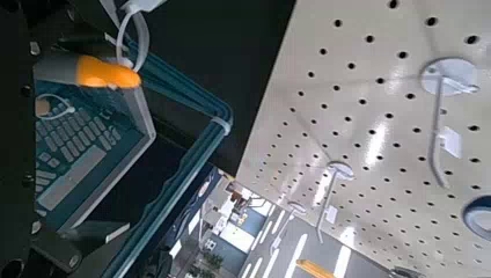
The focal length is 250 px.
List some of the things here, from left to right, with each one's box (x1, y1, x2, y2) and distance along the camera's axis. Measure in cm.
white pegboard hook: [316, 161, 354, 244], 33.6 cm
white pegboard hook: [422, 58, 479, 189], 19.2 cm

